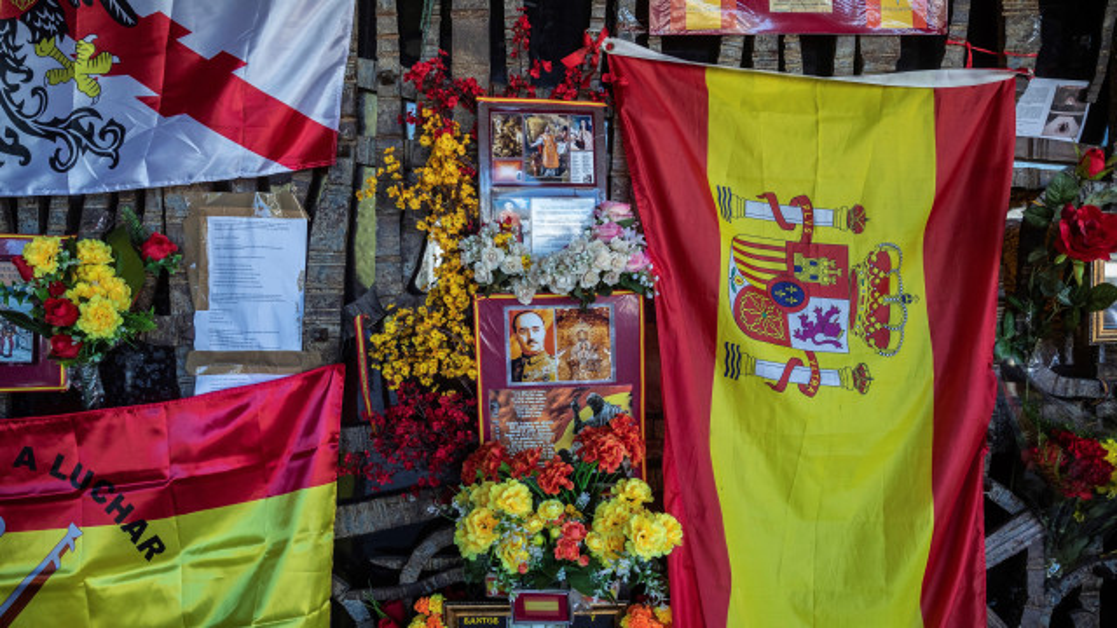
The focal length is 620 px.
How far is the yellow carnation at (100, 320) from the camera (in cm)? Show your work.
Edges: (76, 322), (123, 322)
True size ≈ 18.8 cm
Size in pixels = 123 − 76 = 47 px
Depth = focal length × true size ÷ size in pixels = 620 × 18.8 ÷ 47 = 248.0 cm
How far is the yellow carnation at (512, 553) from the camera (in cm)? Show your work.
Edges: (512, 532), (512, 574)
True size ≈ 15.9 cm
Size in pixels = 574 − 532 = 42 px
Depth = focal length × true size ÷ size in pixels = 620 × 15.9 ÷ 42 = 234.7 cm
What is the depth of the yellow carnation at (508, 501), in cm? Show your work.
Edges: (488, 503), (533, 503)
True size ≈ 16.6 cm
Size in pixels = 533 − 488 = 45 px
Depth = focal length × true size ÷ size in pixels = 620 × 16.6 ÷ 45 = 228.7 cm
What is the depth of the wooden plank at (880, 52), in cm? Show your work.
Edges: (860, 53), (901, 53)
True size ≈ 18.9 cm
Size in pixels = 901 − 860 = 41 px
Depth = focal length × true size ÷ size in pixels = 620 × 18.9 ÷ 41 = 285.8 cm
